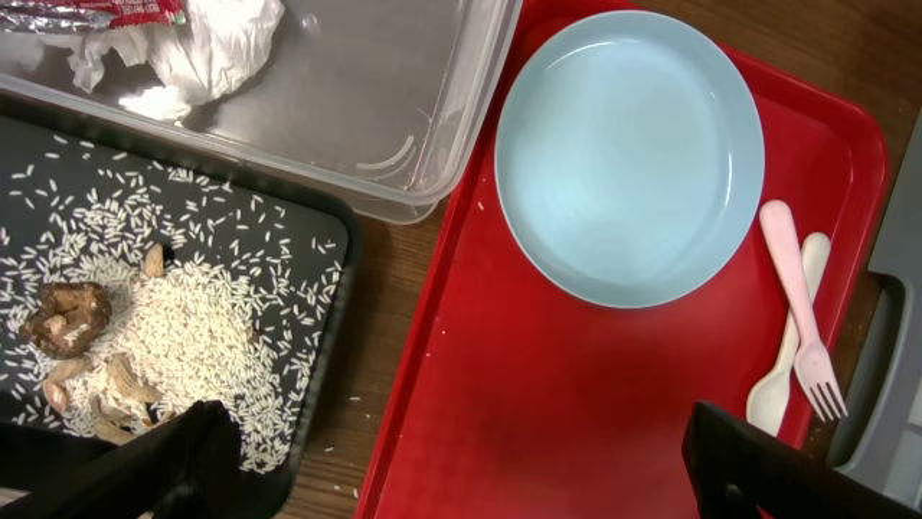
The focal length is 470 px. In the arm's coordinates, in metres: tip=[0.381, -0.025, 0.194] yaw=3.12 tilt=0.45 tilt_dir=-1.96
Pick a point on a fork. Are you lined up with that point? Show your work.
Fork: at (814, 372)
Spot straight below the gripper: (407, 300)
Gap right in the image ≈ 0.288 m
Gap up in the image ≈ -0.054 m
Image right, in the arm's axes = (cos(yaw), sin(yaw)) = (cos(3.12), sin(3.12)) = (-1.000, 0.022)
Image up, in the arm's axes = (-sin(yaw), cos(yaw)) = (-0.022, -1.000)
Move = gap right * image right + gap up * image up = 0.288 * (-1.000, 0.022) + (-0.054) * (-0.022, -1.000) = (-0.287, 0.060) m
New position = tip + move = (0.381, -0.025) + (-0.287, 0.060) = (0.094, 0.035) m
Length of the move = sqrt((-0.287)^2 + 0.060^2) = 0.293 m
Lined up (within 0.02 m)? 0.293 >= 0.02, so no
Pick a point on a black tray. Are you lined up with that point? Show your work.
Black tray: at (39, 453)
Spot straight below the gripper: (407, 300)
Gap right in the image ≈ -0.202 m
Gap up in the image ≈ -0.081 m
Image right, in the arm's axes = (cos(yaw), sin(yaw)) = (cos(3.12), sin(3.12)) = (-1.000, 0.022)
Image up, in the arm's axes = (-sin(yaw), cos(yaw)) = (-0.022, -1.000)
Move = gap right * image right + gap up * image up = -0.202 * (-1.000, 0.022) + (-0.081) * (-0.022, -1.000) = (0.204, 0.077) m
New position = tip + move = (0.381, -0.025) + (0.204, 0.077) = (0.585, 0.052) m
Length of the move = sqrt(0.204^2 + 0.077^2) = 0.218 m
Lined up (within 0.02 m)? 0.218 >= 0.02, so no
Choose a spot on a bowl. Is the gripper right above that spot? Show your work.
Bowl: at (631, 146)
Spot straight below the gripper: (407, 300)
Gap right in the image ≈ 0.148 m
Gap up in the image ≈ 0.102 m
Image right, in the arm's axes = (cos(yaw), sin(yaw)) = (cos(3.12), sin(3.12)) = (-1.000, 0.022)
Image up, in the arm's axes = (-sin(yaw), cos(yaw)) = (-0.022, -1.000)
Move = gap right * image right + gap up * image up = 0.148 * (-1.000, 0.022) + 0.102 * (-0.022, -1.000) = (-0.150, -0.099) m
New position = tip + move = (0.381, -0.025) + (-0.150, -0.099) = (0.231, -0.124) m
Length of the move = sqrt((-0.150)^2 + (-0.099)^2) = 0.180 m
Lined up (within 0.02 m)? 0.180 >= 0.02, so no
